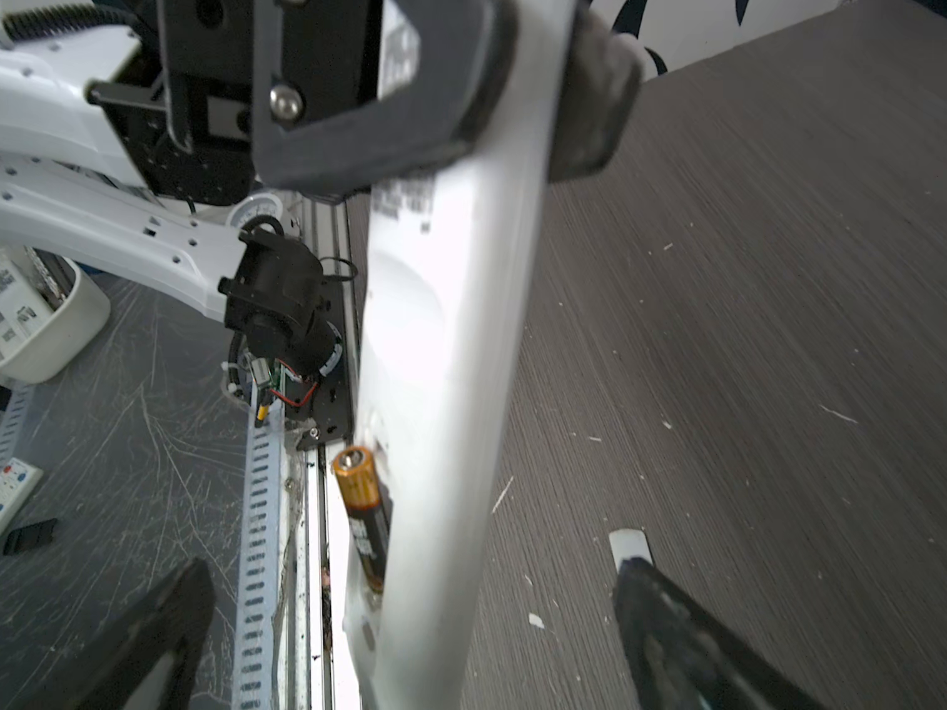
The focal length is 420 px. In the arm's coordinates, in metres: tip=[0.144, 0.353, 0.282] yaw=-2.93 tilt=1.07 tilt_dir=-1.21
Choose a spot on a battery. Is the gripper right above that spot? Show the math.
Battery: pixel (353, 466)
Going straight down, the gripper lands at: (410, 577)
Gap right in the image ≈ -0.013 m
Gap up in the image ≈ 0.023 m
Image right, in the arm's axes = (cos(yaw), sin(yaw)) = (cos(-2.93), sin(-2.93)) = (-0.978, -0.210)
Image up, in the arm's axes = (-sin(yaw), cos(yaw)) = (0.210, -0.978)
Move = gap right * image right + gap up * image up = -0.013 * (-0.978, -0.210) + 0.023 * (0.210, -0.978) = (0.018, -0.020) m
Goal = tip + move = (0.144, 0.353) + (0.018, -0.020) = (0.162, 0.333) m
Length of the move = sqrt(0.018^2 + (-0.020)^2) = 0.027 m
Lined up (within 0.02 m)? 0.027 >= 0.02, so no
